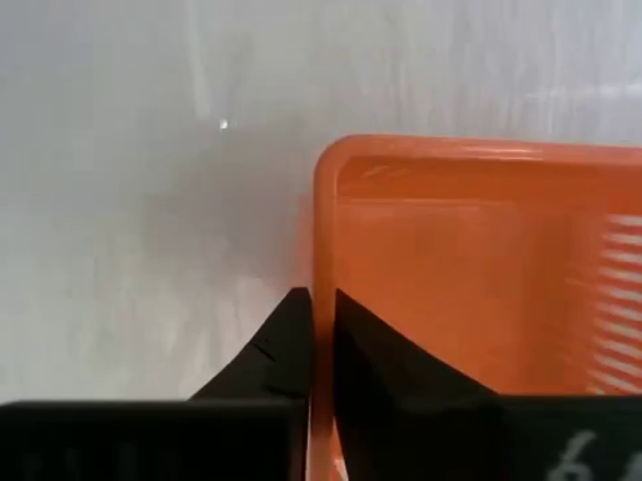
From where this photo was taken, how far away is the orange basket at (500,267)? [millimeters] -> about 172 mm
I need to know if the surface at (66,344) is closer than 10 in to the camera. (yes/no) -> yes
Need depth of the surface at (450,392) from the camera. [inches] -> about 2.5 in
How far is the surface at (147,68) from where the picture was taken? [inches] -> about 5.9 in
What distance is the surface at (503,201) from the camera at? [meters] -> about 0.167 m
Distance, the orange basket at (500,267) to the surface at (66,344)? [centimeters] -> about 17.2 cm
